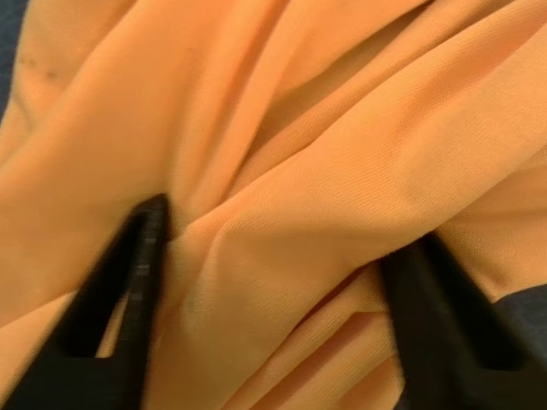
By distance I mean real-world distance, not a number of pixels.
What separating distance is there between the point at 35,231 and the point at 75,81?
0.130ft

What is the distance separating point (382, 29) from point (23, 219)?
4.00 inches

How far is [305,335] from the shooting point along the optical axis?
124 millimetres

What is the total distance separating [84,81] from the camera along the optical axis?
0.116 m

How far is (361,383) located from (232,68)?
0.090m

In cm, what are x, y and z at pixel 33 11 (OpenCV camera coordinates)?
(-6.0, -4.9, 12.0)

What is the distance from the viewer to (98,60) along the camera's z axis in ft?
0.381

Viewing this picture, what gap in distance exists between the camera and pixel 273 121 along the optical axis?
125mm

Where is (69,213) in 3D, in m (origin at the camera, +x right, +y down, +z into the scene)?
(-0.053, 0.002, 0.123)

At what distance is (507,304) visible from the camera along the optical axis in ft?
0.434

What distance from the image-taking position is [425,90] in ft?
0.363

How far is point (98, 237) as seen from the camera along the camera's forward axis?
126 millimetres

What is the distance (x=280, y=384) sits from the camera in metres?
0.131

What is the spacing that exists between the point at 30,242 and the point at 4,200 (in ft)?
0.041

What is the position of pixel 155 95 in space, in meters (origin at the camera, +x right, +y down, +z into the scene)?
(-0.029, -0.027, 0.120)

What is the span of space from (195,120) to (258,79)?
1.9cm

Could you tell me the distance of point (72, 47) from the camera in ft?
0.402

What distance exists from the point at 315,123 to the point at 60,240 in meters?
0.072
